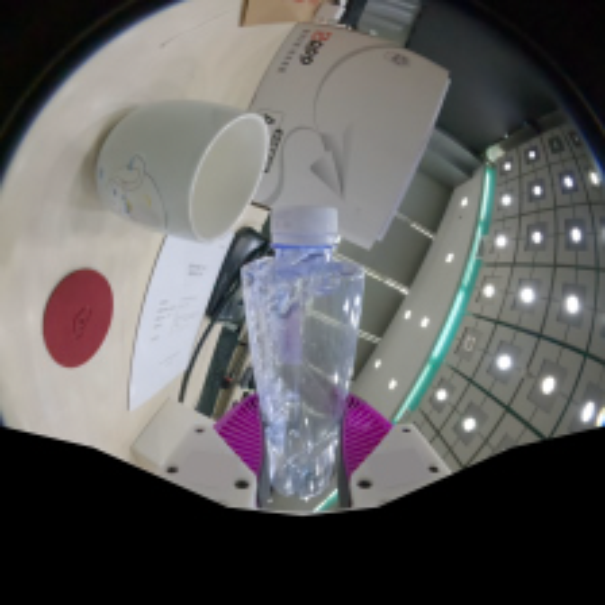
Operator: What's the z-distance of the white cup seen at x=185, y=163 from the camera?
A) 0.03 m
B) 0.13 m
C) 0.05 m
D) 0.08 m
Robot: D)
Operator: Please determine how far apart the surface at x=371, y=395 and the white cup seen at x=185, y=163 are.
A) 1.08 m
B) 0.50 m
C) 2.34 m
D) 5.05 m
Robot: D)
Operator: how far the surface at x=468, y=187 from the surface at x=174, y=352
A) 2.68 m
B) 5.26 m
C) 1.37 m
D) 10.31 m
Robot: B)
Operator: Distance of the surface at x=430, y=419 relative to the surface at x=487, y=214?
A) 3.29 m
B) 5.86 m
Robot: A)
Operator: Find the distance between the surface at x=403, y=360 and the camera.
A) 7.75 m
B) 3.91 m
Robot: B)
